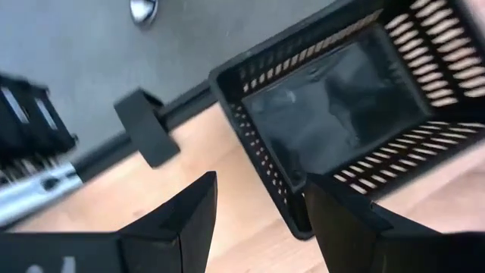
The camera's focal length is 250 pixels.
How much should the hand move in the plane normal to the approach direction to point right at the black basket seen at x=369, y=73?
The gripper should go 9.4 cm to the right and 3.5 cm up.
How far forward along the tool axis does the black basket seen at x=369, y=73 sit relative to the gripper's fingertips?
11.1 cm more.
